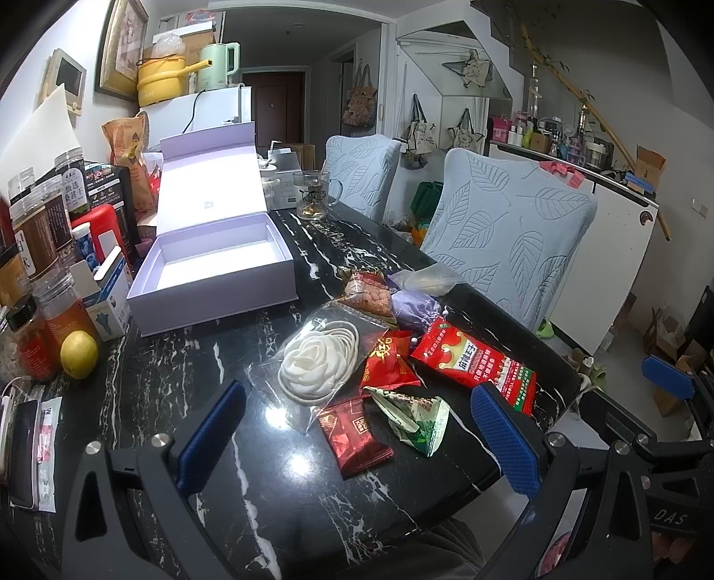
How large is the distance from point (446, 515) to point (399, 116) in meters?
2.344

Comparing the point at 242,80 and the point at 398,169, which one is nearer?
the point at 398,169

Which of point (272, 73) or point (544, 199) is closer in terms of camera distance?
point (544, 199)

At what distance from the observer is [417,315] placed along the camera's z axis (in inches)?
11.51

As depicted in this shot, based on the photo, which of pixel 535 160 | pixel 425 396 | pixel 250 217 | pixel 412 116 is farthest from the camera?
pixel 412 116

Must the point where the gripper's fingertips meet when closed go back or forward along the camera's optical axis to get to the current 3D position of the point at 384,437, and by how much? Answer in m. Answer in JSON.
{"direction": "forward", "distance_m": 0.068}

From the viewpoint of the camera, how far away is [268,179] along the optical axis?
1.846 ft

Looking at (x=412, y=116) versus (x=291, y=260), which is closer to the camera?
(x=291, y=260)

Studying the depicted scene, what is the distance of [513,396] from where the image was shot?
0.216 metres

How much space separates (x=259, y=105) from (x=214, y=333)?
4022 mm

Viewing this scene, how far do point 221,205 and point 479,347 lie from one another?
0.485 metres

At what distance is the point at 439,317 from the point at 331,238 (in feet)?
1.020

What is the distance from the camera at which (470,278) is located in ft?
2.061

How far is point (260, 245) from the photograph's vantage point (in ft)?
1.568

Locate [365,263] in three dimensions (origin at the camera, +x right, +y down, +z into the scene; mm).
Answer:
(17, -61, 439)

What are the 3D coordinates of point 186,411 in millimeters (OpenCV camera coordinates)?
(-154, 100, 200)

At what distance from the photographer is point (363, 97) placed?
1886 mm

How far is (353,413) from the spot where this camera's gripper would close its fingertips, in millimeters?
94

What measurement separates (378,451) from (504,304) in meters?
0.504

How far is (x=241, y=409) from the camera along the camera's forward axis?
98 mm

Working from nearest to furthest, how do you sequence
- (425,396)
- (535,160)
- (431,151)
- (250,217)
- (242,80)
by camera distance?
(425,396) < (250,217) < (535,160) < (431,151) < (242,80)

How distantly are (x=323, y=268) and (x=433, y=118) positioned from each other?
228.6cm

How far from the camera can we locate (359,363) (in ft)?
0.794

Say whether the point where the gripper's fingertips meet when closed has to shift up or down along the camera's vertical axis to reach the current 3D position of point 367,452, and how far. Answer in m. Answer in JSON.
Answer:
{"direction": "down", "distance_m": 0.074}

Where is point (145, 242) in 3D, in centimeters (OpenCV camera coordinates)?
(-43.4, -12.2, 43.6)

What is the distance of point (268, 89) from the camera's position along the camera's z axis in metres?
2.837

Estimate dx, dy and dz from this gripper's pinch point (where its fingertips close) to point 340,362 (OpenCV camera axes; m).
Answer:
(-0.013, 0.020, 0.111)
